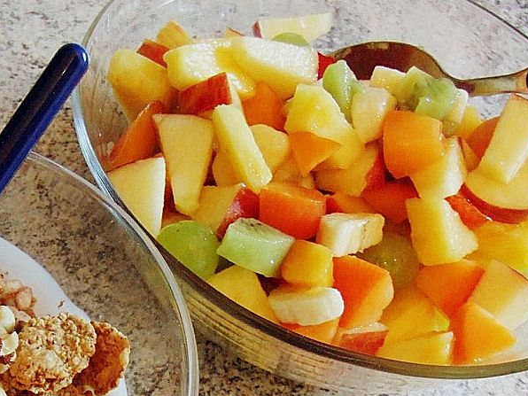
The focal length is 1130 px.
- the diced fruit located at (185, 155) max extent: 1.5 in
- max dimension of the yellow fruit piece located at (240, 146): 1.4 in
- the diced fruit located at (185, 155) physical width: 0.7 in
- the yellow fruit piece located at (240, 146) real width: 0.5 in
